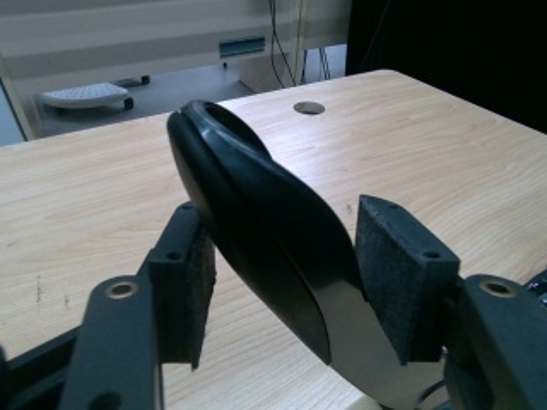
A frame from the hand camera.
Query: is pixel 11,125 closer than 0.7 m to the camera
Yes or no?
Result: no
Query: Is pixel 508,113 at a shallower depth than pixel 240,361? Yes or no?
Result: no
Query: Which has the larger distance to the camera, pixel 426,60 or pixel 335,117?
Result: pixel 426,60
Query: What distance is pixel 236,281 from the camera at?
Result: 0.31 m
